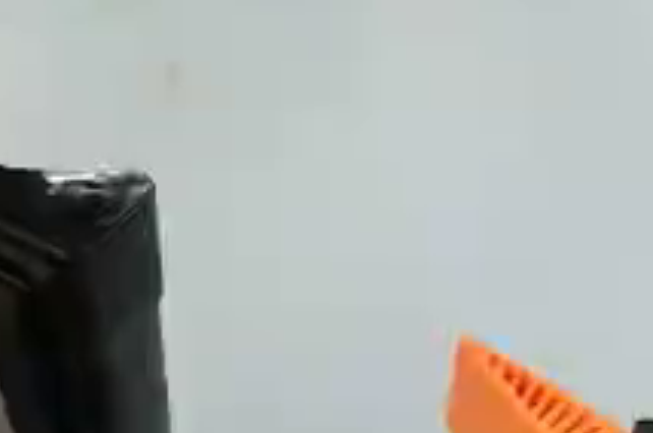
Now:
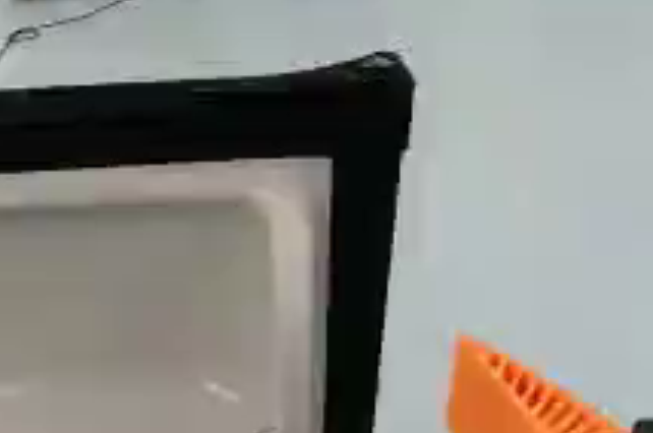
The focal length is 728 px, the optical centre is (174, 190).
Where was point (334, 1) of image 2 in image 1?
out of view
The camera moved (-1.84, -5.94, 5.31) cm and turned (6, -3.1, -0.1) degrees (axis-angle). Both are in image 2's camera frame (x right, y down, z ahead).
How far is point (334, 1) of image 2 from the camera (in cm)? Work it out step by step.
In image 1: out of view, so can't triangulate
Estimated depth ≈ 293.0 cm
